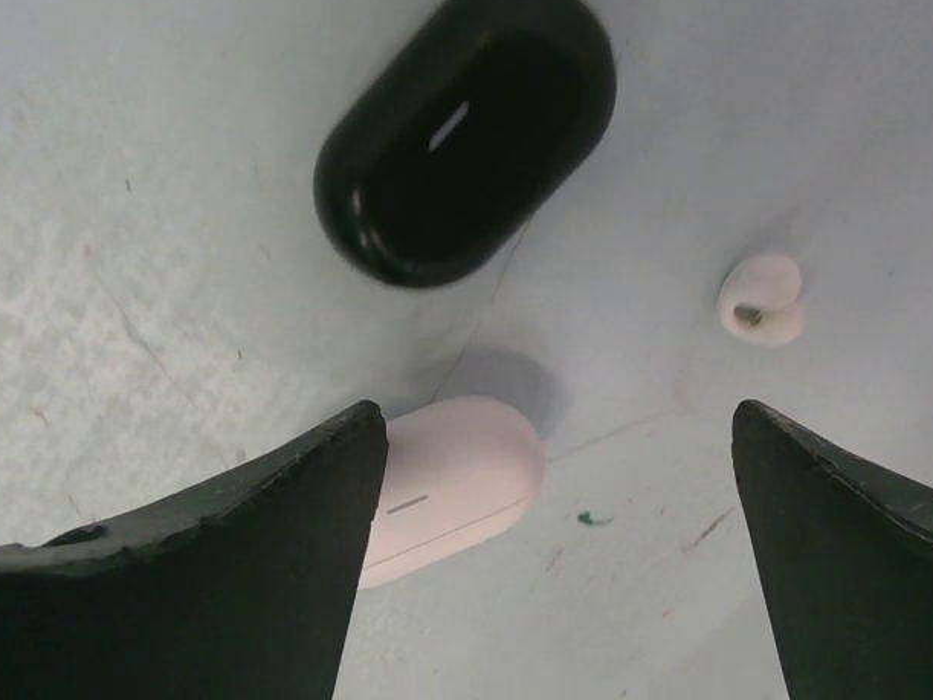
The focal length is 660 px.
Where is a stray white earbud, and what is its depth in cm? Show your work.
Pixel: (761, 314)
Edges: (718, 299), (797, 299)
Size in pixels = 797 - 718 = 79 px
Real size ≈ 2.0 cm
Depth = focal length × real size / size in pixels = 660 × 2.0 / 79 = 16.7 cm
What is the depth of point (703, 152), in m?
0.159
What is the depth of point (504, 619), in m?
0.216
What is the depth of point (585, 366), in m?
0.178
